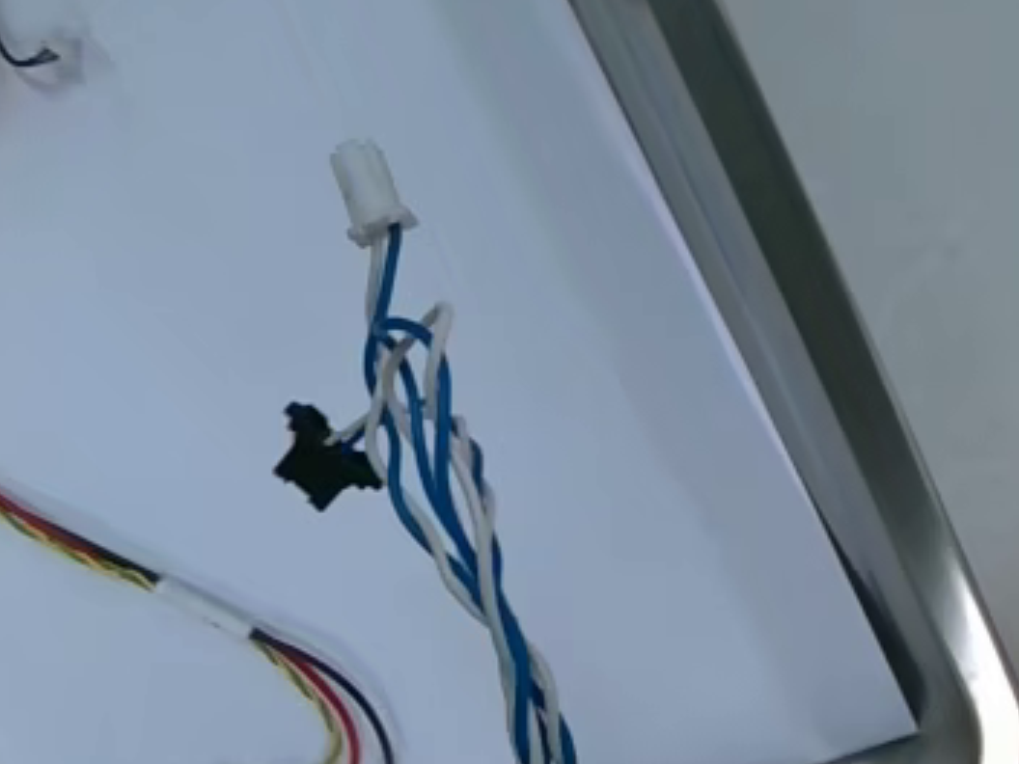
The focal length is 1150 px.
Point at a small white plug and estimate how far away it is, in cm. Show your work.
Pixel: (369, 192)
Edges: (341, 145), (386, 236)
Span in the image = sqrt((386 - 341)^2 + (236 - 145)^2) = 102 px
Actual span: about 2.1 cm
Distance from the camera = focal length * actual span / span in the image = 1150 * 2.1 / 102 = 23.7 cm
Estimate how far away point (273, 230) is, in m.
0.247
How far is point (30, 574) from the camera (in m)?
0.266
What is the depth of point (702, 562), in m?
0.256
